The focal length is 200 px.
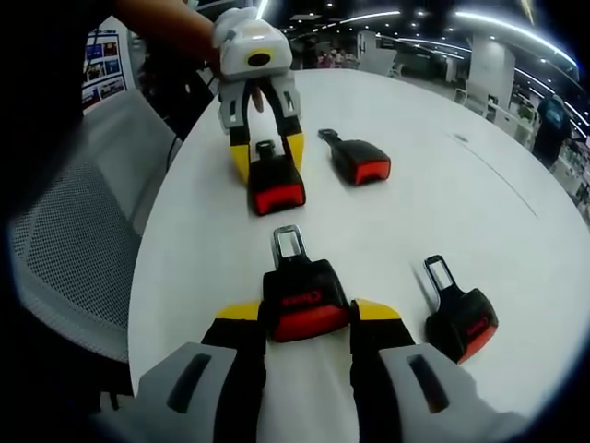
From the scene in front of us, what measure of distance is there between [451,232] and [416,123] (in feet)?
1.124

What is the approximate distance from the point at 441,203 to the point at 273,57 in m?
0.245

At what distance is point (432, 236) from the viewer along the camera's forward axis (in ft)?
0.520

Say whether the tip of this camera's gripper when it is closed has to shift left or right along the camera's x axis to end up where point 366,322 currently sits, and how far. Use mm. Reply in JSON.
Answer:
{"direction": "right", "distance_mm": 27}

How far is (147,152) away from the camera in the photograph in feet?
0.957

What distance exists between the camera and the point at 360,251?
15.7cm

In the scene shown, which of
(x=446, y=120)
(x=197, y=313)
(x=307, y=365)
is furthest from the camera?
(x=446, y=120)

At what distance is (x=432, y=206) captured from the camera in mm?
186

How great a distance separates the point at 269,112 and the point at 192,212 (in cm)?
36.3

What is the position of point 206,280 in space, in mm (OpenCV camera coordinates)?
(-79, 52, 146)

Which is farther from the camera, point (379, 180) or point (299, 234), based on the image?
point (379, 180)

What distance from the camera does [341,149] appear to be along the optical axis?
0.729ft

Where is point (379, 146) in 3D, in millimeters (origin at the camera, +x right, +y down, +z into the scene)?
(127, -118, 283)

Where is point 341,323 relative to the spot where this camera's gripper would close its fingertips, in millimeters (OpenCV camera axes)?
(20, 1, -22)

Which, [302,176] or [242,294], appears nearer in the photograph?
[242,294]

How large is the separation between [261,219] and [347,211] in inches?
3.33

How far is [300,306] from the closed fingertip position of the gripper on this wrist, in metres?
0.024

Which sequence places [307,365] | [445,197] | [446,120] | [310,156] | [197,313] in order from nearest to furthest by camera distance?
[307,365] → [197,313] → [445,197] → [310,156] → [446,120]

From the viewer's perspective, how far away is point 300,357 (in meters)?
0.103

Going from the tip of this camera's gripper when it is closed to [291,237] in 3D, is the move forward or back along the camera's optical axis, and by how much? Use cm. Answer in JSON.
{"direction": "forward", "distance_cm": 3.9}

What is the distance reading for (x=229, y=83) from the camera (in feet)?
0.571

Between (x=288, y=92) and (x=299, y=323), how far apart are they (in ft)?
0.748

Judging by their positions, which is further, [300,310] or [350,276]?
[350,276]

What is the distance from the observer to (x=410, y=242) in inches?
6.21

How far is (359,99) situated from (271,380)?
2.122 ft

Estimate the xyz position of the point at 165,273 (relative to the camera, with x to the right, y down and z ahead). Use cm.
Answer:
(-13.0, 5.3, 15.0)

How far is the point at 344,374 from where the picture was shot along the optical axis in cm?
9.2
